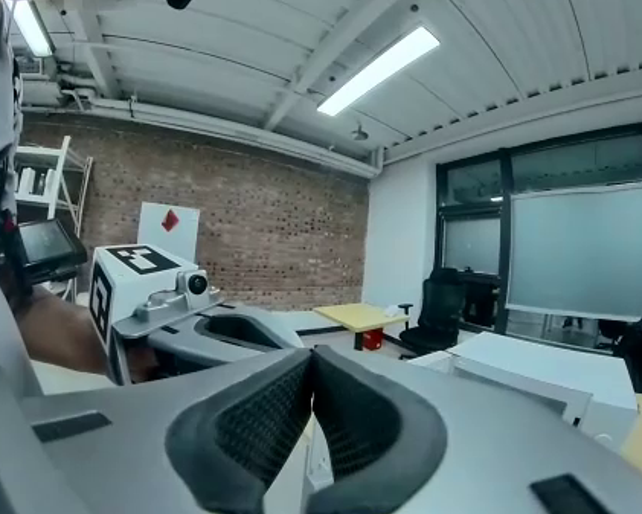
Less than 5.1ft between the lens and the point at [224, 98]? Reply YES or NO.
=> NO
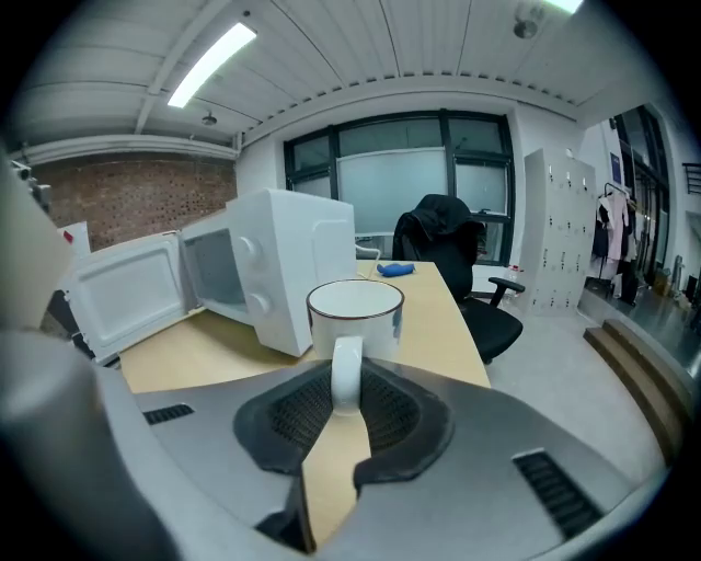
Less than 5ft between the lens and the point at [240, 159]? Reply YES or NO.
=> NO
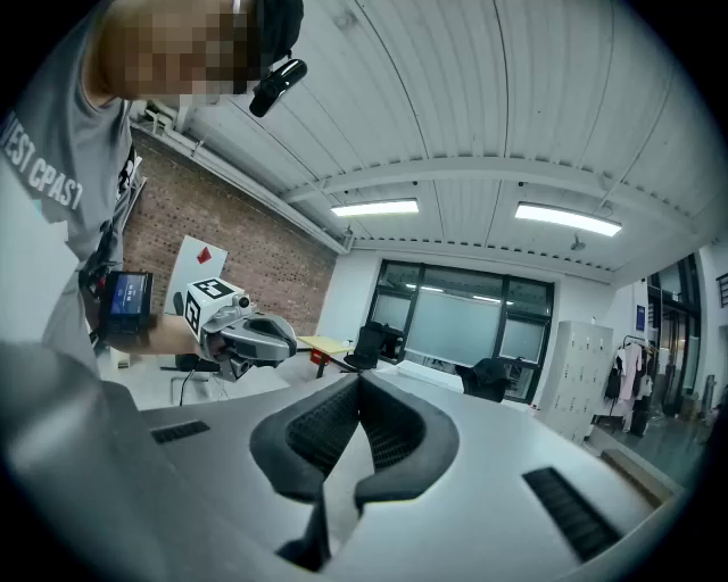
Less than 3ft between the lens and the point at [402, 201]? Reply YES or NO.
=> NO
